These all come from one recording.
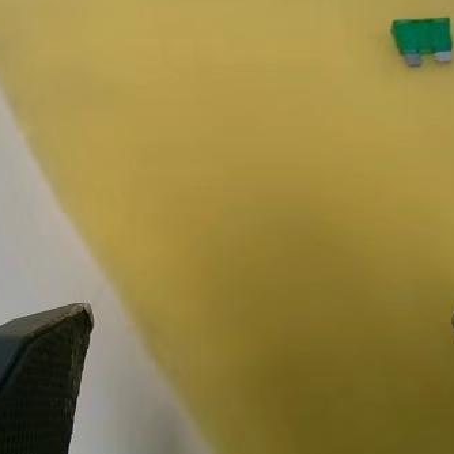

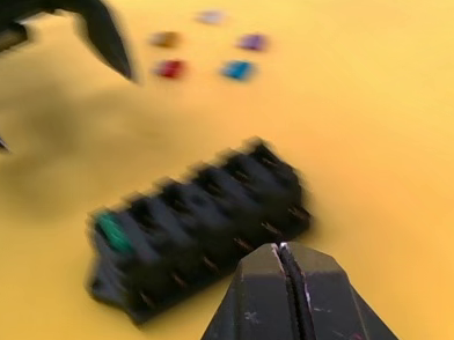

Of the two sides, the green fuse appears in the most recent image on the left.
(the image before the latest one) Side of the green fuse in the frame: right.
